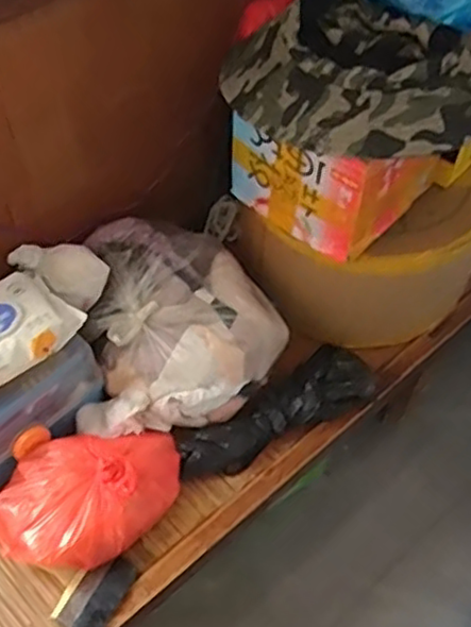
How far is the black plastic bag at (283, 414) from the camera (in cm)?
107.9
